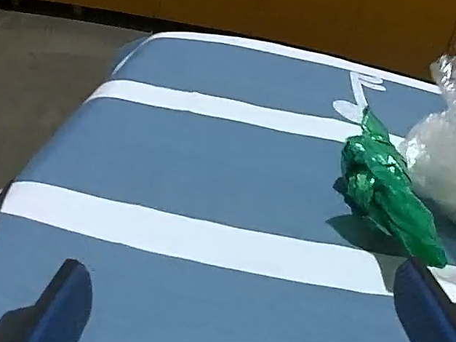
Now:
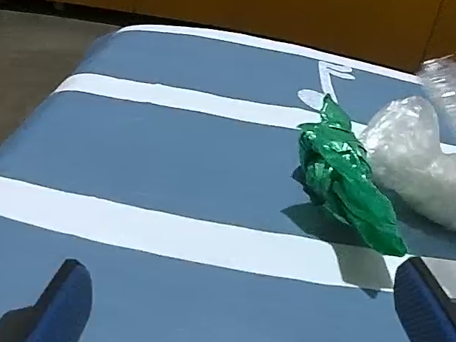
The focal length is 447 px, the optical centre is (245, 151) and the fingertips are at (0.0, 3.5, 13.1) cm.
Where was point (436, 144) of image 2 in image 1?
out of view
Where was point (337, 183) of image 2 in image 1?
[380, 194]
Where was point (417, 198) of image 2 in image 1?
[455, 209]
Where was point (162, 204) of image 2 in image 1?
[196, 211]
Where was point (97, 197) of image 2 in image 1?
[133, 204]
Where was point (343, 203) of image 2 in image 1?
[387, 214]
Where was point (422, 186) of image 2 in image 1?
out of view
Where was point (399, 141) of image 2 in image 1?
[439, 153]
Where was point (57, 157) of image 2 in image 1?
[92, 163]
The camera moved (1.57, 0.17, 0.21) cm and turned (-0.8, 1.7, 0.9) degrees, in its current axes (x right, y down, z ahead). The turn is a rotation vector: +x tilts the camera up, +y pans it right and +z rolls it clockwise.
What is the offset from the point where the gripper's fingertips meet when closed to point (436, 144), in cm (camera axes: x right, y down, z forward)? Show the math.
Match in image 1: out of view, so can't triangulate
Depth by eye ≈ 23.8 cm
Right of the camera ≈ 10.8 cm
Down from the camera ≈ -0.4 cm
From the fingertips = (right, down, depth) − fingertips = (10.8, -0.4, 23.8) − (0.0, 3.5, 13.1) = (10.8, -3.9, 10.7) cm
Would closing now pinch that exact spot? no
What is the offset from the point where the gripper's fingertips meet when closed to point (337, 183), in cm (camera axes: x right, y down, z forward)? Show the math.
Match in image 1: (380, 194)
Lens distortion: too large to triangulate
Depth by eye ≈ 20.7 cm
Right of the camera = (x − centre x) × depth / focal length = (337 − 245) × 20.7 / 447 = 4.3 cm
Down from the camera = (y − centre y) × depth / focal length = (183 − 151) × 20.7 / 447 = 1.5 cm
From the fingertips = (right, down, depth) − fingertips = (4.3, 1.5, 20.7) − (0.0, 3.5, 13.1) = (4.3, -2.0, 7.6) cm
Would closing now pinch that exact spot? no
